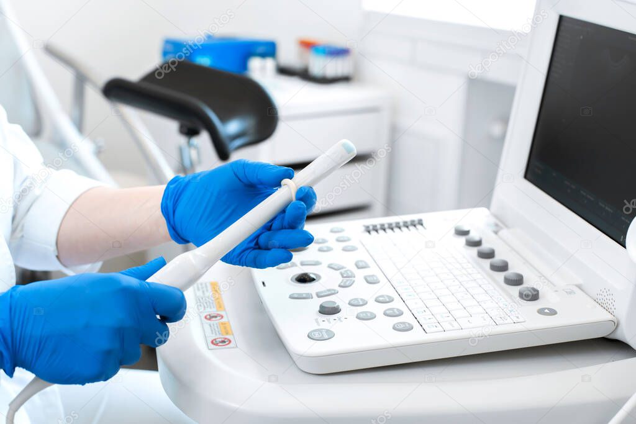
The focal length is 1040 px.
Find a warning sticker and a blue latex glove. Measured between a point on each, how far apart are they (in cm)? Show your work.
Warning sticker: at (213, 316), depth ≈ 114.5 cm
Blue latex glove: at (231, 203), depth ≈ 122.4 cm
Gap in the image plane ≈ 12.6 cm
Depth gap = 122.4 - 114.5 = 7.9 cm
Straight-line distance = √(gap in the image plane² + depth gap²) = √(12.6² + 7.9²) = 14.9 cm
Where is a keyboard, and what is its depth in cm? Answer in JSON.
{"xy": [418, 295], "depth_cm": 112.1}
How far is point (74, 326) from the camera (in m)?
1.066
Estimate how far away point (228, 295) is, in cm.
118.0
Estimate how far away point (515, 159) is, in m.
1.262
